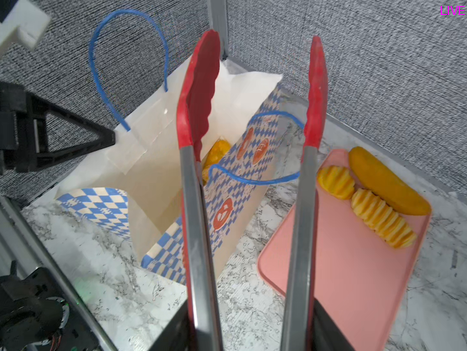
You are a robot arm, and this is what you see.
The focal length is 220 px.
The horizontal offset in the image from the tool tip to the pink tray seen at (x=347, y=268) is 20.4 centimeters right.
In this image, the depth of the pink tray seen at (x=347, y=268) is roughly 45.5 centimeters.
